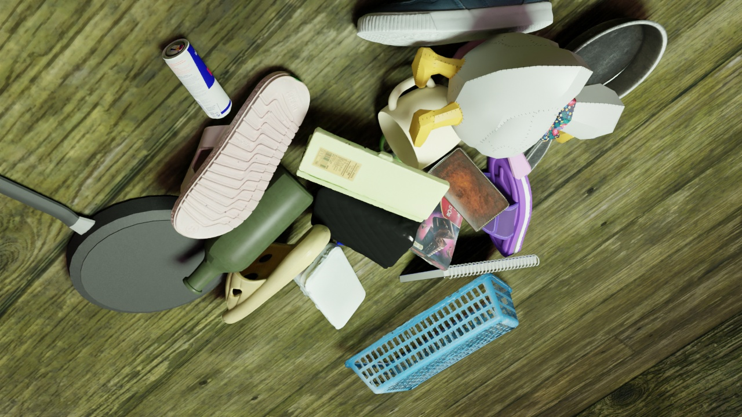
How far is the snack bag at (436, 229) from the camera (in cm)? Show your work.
Opposite edges: (449, 202), (426, 261)
Physical span ≈ 10.1 cm
Apparent span = √((449 − 426)² + (261 − 202)²) = 63 px
Focal length ≈ 530 px
Depth = focal length × physical span / apparent span = 530 × 10.1 / 63 = 85.0 cm
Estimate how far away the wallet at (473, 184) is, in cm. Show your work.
Opposite edges: (439, 159), (493, 218)
Physical span ≈ 12.7 cm
Apparent span = √((493 − 439)² + (218 − 159)²) = 80 px
Depth = focal length × physical span / apparent span = 530 × 12.7 / 80 = 84.1 cm
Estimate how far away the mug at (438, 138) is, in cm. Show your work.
Opposite edges: (399, 83), (442, 157)
Physical span ≈ 11.5 cm
Apparent span = √((442 − 399)² + (157 − 83)²) = 86 px
Depth = focal length × physical span / apparent span = 530 × 11.5 / 86 = 70.9 cm
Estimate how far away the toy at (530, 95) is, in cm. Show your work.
Opposite edges: (417, 114), (621, 114)
Physical span ≈ 23.9 cm
Apparent span = 621 − 417 = 204 px
Depth = focal length × physical span / apparent span = 530 × 23.9 / 204 = 62.1 cm
